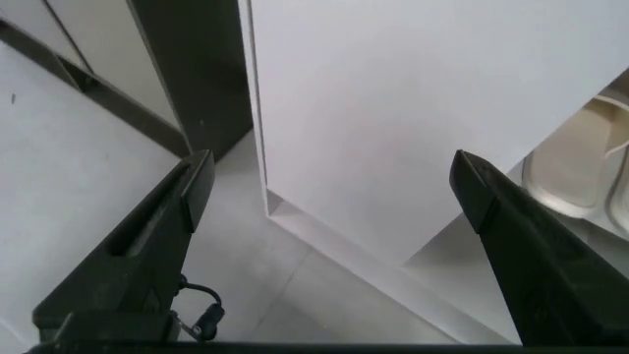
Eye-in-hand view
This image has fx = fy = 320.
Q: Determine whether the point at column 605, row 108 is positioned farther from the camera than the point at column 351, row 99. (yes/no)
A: Yes.
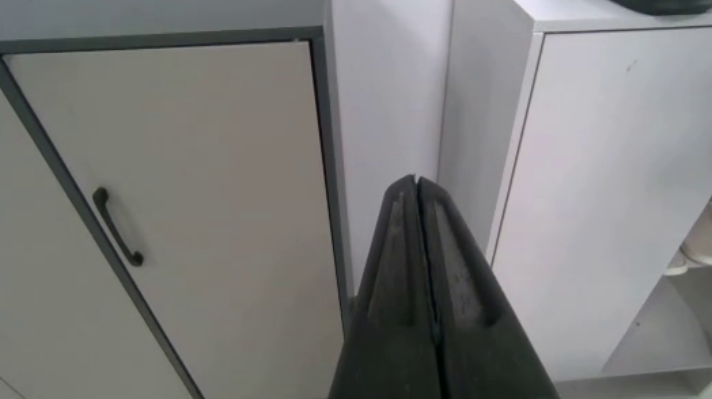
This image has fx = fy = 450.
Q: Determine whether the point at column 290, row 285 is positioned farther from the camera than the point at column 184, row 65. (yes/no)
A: Yes.
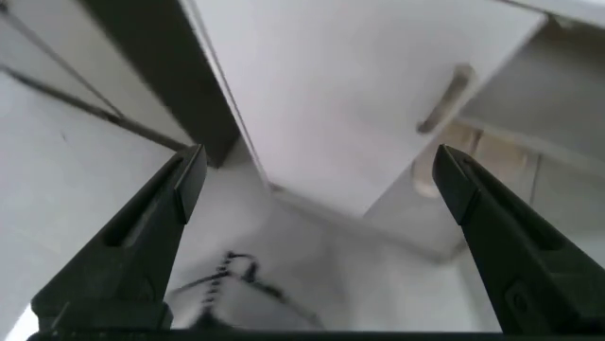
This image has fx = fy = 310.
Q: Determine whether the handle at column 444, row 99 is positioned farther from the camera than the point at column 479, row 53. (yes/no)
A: Yes.
